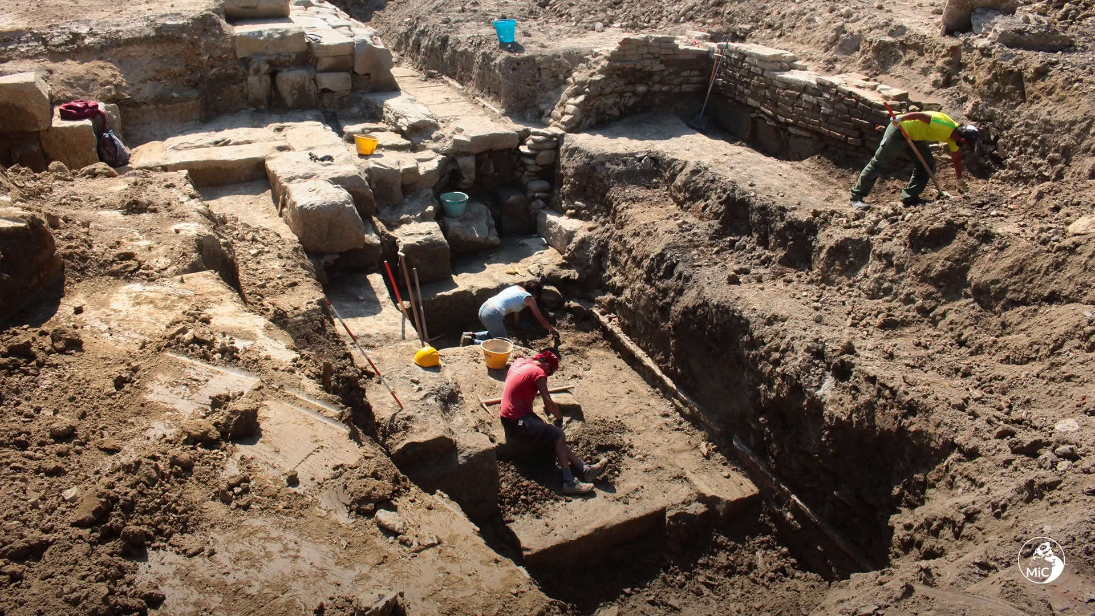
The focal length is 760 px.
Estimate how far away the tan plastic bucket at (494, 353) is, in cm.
683.6
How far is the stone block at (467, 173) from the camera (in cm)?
880.5
